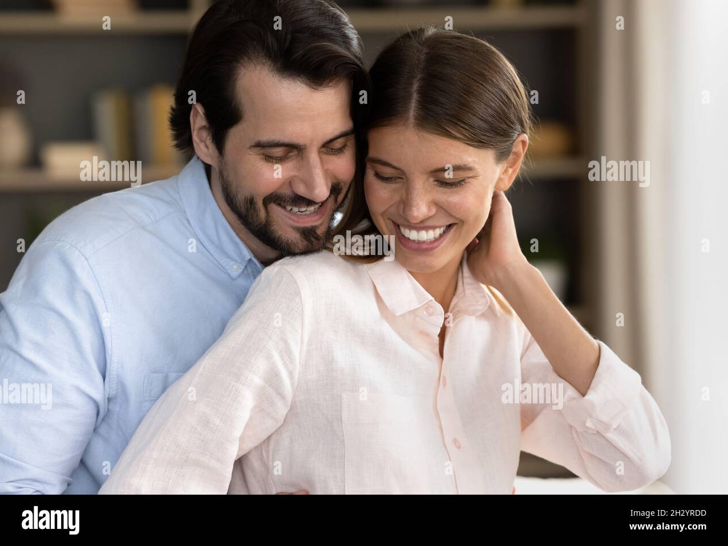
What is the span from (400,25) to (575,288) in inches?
50.0

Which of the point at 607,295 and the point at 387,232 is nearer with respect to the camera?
the point at 387,232

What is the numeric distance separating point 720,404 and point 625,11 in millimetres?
1461

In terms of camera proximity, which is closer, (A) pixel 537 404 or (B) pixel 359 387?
(B) pixel 359 387

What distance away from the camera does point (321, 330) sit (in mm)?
1191

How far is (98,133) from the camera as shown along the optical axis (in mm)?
3086

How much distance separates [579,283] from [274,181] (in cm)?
213

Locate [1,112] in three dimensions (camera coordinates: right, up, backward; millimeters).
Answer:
(-1378, 610, -3037)

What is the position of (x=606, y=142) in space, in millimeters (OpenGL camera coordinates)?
(919, 492, -3020)

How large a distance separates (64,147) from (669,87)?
7.49ft

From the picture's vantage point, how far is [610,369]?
4.40 feet

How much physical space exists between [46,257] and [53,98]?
2.12 m

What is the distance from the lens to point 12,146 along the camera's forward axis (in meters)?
3.05

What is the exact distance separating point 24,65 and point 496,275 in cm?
255

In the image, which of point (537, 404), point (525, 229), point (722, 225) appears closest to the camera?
point (537, 404)

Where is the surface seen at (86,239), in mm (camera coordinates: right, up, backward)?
(-468, 57, -1347)

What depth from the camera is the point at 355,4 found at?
325cm

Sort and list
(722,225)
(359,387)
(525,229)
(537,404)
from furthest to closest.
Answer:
1. (525,229)
2. (722,225)
3. (537,404)
4. (359,387)

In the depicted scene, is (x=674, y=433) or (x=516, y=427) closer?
(x=516, y=427)

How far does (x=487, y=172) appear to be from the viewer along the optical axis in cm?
129

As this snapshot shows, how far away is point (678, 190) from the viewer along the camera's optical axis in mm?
2930

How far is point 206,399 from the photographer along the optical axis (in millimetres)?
1078

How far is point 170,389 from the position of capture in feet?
3.67
